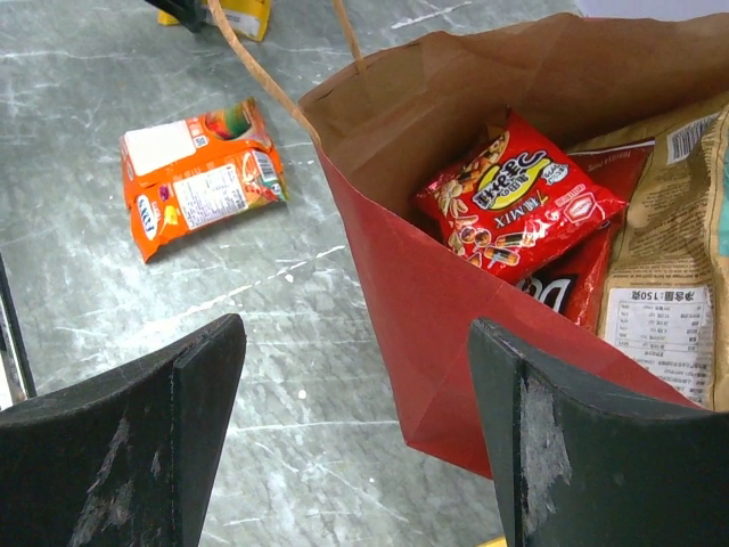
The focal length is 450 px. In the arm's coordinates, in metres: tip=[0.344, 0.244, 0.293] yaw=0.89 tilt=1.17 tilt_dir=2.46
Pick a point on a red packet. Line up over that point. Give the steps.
Red packet: pixel (518, 194)
Where the gripper would land: (363, 372)
Offset right in the picture ≈ 0.103 m
Offset up in the picture ≈ 0.108 m
Picture right, in the arm's axes = (cos(yaw), sin(yaw)) = (cos(0.89), sin(0.89)) = (0.629, 0.777)
Picture up, in the arm's axes = (-sin(yaw), cos(yaw)) = (-0.777, 0.629)
Move = offset right × picture right + offset up × picture up = 0.103 × (0.629, 0.777) + 0.108 × (-0.777, 0.629) = (-0.019, 0.148) m
Target = tip + move = (0.344, 0.244) + (-0.019, 0.148) = (0.325, 0.392) m
Length of the move = √((-0.019)² + 0.148²) = 0.149 m
Lined up before moving (within 0.02 m)? 0.149 ≥ 0.02, so no
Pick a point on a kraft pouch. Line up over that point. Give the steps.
Kraft pouch: pixel (672, 268)
Where the gripper would land: (363, 372)
Offset right in the picture ≈ 0.176 m
Offset up in the picture ≈ 0.048 m
Picture right, in the arm's axes = (cos(yaw), sin(yaw)) = (cos(0.89), sin(0.89)) = (0.629, 0.777)
Picture up, in the arm's axes = (-sin(yaw), cos(yaw)) = (-0.777, 0.629)
Move = offset right × picture right + offset up × picture up = 0.176 × (0.629, 0.777) + 0.048 × (-0.777, 0.629) = (0.073, 0.167) m
Target = tip + move = (0.344, 0.244) + (0.073, 0.167) = (0.417, 0.411) m
Length of the move = √(0.073² + 0.167²) = 0.182 m
Lined up before moving (within 0.02 m)? 0.182 ≥ 0.02, so no
